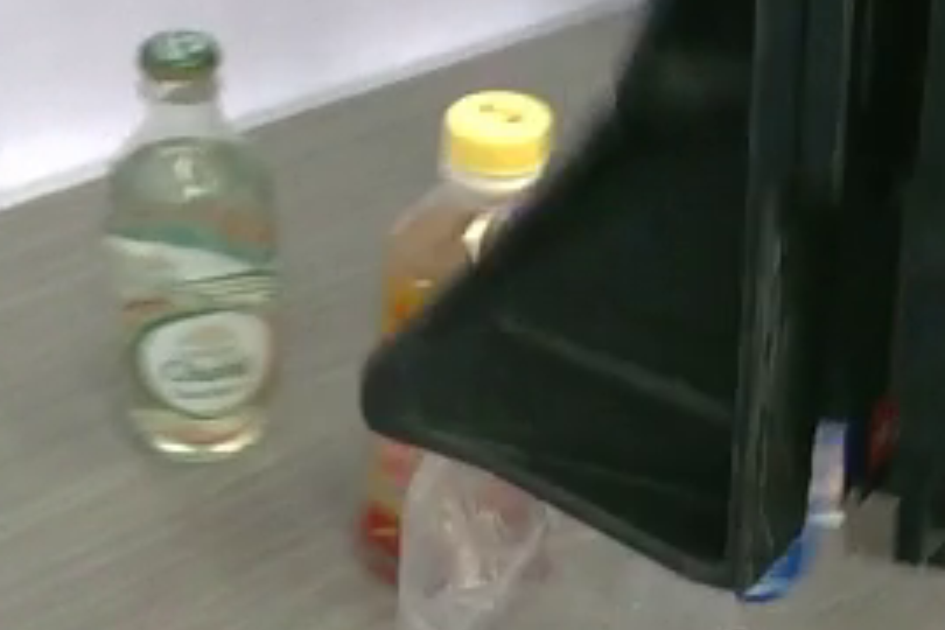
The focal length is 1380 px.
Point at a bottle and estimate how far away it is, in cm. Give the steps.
Location: (187, 187)
Edges: (110, 246), (274, 246)
Span in pixels = 274 − 110 = 164 px
Actual span ≈ 5.9 cm
Distance from the camera = focal length × actual span ÷ span in pixels = 1380 × 5.9 ÷ 164 = 49.6 cm
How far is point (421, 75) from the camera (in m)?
0.798
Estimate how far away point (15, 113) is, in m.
0.709
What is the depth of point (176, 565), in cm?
51.9
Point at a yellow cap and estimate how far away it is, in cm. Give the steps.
Location: (498, 131)
Edges: (446, 136), (551, 136)
Span in pixels = 551 − 446 = 105 px
Actual span ≈ 3.1 cm
Distance from the camera = focal length × actual span ÷ span in pixels = 1380 × 3.1 ÷ 105 = 40.7 cm
